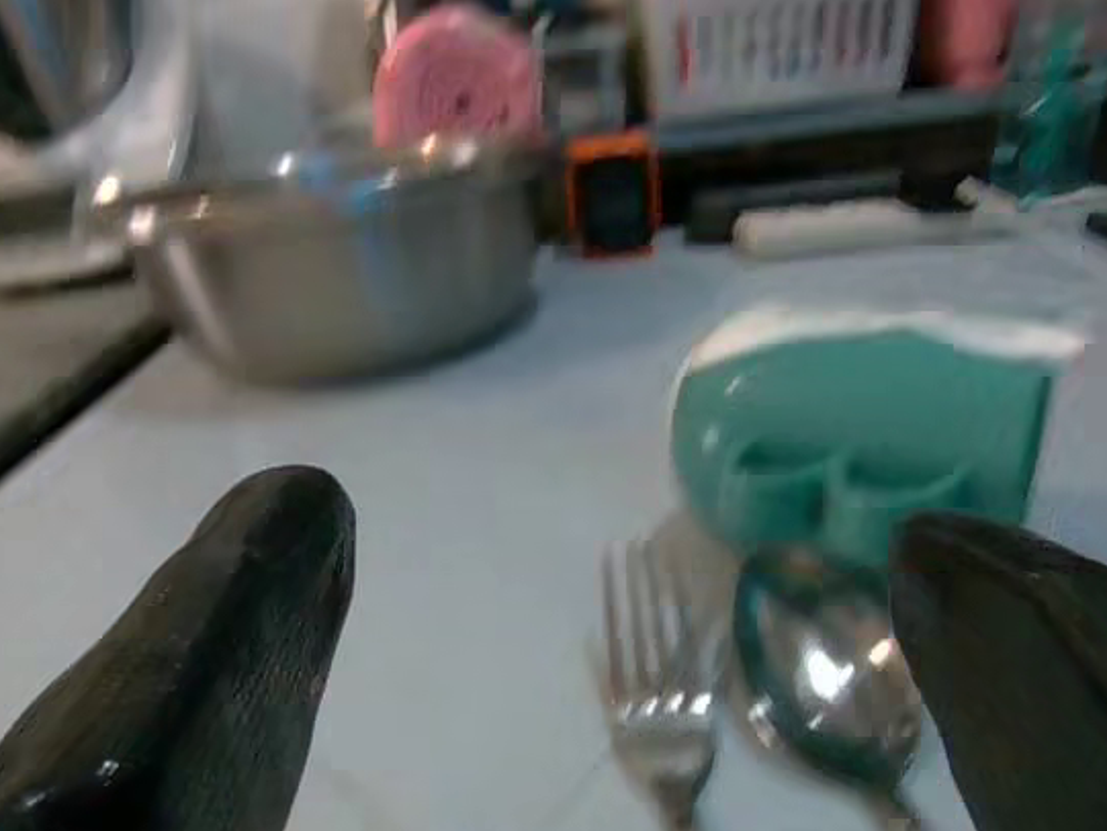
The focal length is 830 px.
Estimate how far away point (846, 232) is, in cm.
57.5
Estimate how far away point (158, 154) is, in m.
0.757
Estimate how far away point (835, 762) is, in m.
0.184
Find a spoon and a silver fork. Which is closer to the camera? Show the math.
Spoon: at (831, 690), depth ≈ 19.0 cm
Silver fork: at (657, 688), depth ≈ 22.2 cm
Compare the depths: 19.0 < 22.2
Closer to the camera: spoon
